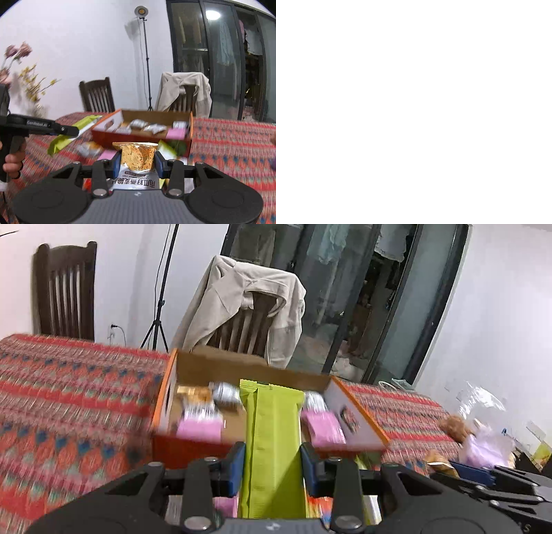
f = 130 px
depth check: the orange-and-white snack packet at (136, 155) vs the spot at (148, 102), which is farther The spot at (148, 102).
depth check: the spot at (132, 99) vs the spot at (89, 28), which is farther The spot at (132, 99).
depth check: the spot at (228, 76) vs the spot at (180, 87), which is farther The spot at (228, 76).
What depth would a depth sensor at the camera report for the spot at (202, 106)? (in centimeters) 113.7cm.
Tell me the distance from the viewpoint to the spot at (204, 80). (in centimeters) 105.8cm.
